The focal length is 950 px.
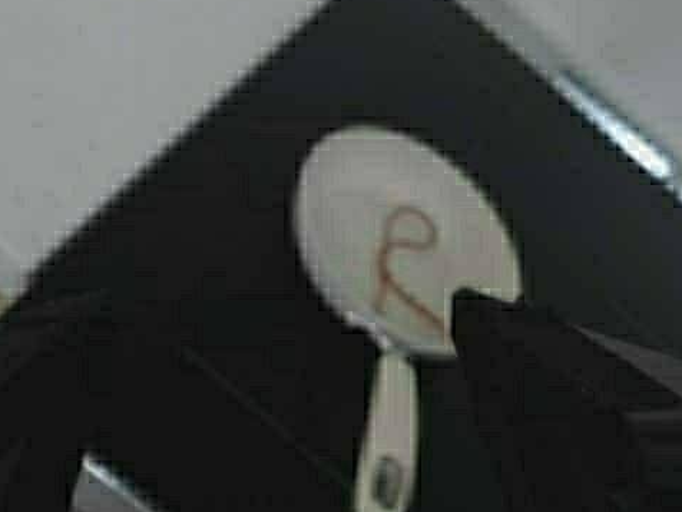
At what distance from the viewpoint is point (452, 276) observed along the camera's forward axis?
63.0cm

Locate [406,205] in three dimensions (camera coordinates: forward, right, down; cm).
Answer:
(65.4, 4.4, -3.4)

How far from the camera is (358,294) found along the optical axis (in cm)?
57.7

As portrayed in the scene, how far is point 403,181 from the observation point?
0.66 metres

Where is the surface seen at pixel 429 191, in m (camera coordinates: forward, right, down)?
(0.656, 0.060, -0.044)

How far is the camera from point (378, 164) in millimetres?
652

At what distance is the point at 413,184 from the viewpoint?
0.66m

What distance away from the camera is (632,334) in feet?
2.31

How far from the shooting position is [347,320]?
552 millimetres

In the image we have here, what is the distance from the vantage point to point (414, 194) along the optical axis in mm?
656

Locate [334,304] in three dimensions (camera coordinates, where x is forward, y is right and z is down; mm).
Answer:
(550, -4, 28)

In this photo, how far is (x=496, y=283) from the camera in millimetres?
622
